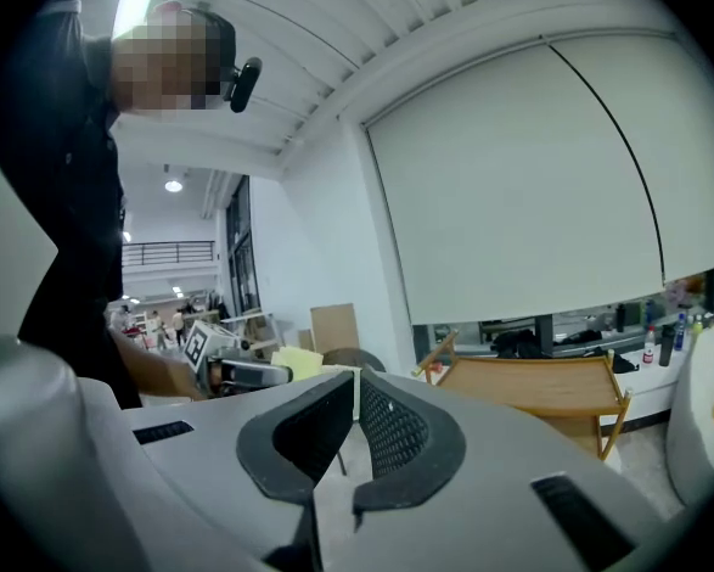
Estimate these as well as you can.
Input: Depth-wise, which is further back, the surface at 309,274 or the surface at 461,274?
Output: the surface at 309,274
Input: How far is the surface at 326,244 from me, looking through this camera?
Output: 1.58 m
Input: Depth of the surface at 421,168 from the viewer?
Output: 1.14 m
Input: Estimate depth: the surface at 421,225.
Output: 1.21 m
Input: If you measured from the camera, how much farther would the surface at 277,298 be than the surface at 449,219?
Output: 1.26 m
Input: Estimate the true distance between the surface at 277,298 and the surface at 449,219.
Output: 2.16 m
